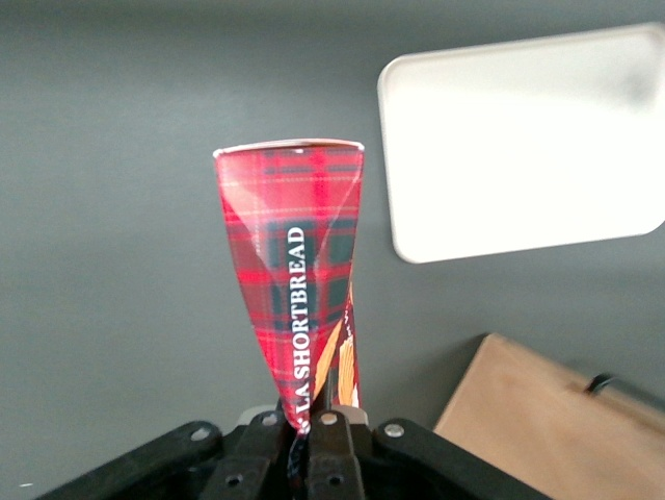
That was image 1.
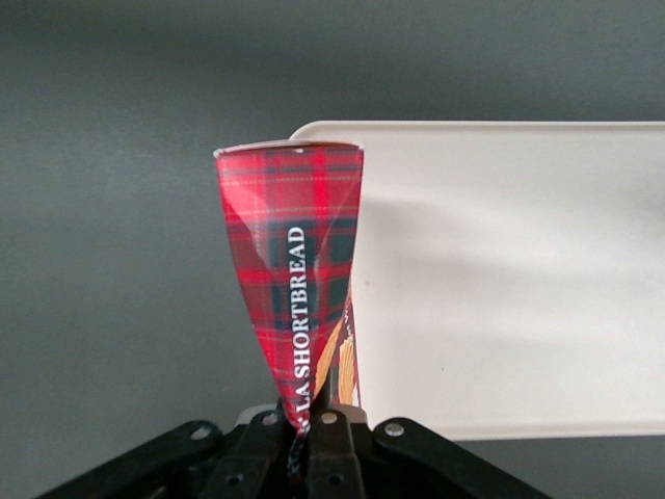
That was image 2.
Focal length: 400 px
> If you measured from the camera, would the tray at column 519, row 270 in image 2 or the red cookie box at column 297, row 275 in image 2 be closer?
The red cookie box.
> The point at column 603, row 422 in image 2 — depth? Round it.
Around 14 inches.
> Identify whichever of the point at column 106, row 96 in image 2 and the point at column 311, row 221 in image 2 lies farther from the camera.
The point at column 106, row 96 in image 2 lies farther out.
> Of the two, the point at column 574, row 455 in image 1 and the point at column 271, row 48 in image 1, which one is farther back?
The point at column 271, row 48 in image 1 sits farther back.
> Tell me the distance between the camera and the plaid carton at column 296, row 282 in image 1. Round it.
That's 4 inches.
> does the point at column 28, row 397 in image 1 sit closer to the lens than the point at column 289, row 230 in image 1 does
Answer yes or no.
No
